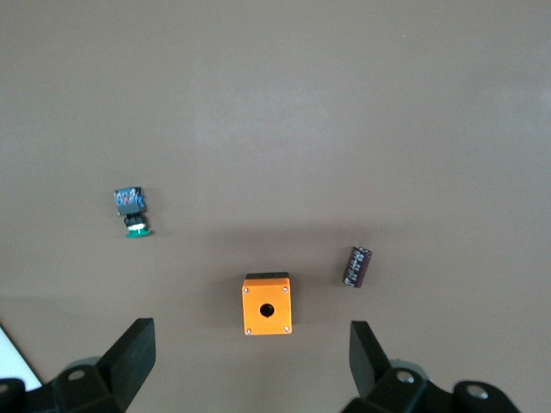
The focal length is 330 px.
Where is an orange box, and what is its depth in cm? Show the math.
Pixel: (267, 290)
Endpoints: (265, 273), (267, 334)
Span in the image = sqrt((267 - 265)^2 + (334 - 273)^2) = 61 px
Physical span: about 9.4 cm
Depth = focal length * physical span / span in the image = 330 * 9.4 / 61 = 50.9 cm
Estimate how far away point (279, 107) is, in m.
0.52
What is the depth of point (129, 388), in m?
0.12
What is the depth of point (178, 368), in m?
0.58
